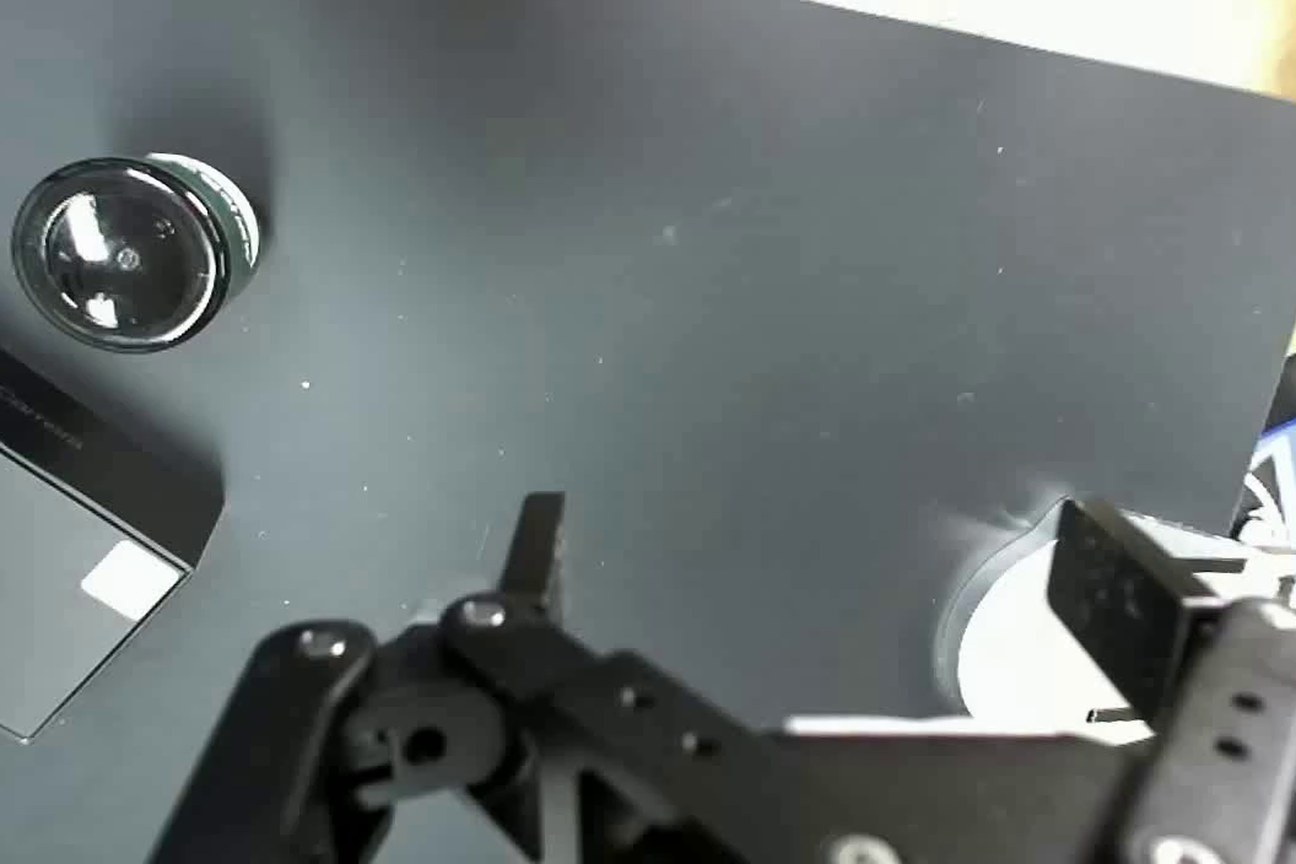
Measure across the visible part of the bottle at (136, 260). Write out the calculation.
Real span ≈ 6.2 cm
Opposite edges: (130, 157), (143, 352)
Span in the image = √((143 - 130)² + (352 - 157)²) = 195 px
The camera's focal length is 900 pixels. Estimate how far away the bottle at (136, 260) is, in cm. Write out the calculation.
Depth = focal length · real span / span in the image = 900 · 6.2 / 195 = 28.6 cm
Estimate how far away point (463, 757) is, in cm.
11.5
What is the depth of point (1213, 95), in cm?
51.4
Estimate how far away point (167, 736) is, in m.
0.460
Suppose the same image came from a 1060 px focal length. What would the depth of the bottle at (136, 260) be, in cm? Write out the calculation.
Depth = focal length · real span / span in the image = 1060 · 6.2 / 195 = 33.7 cm
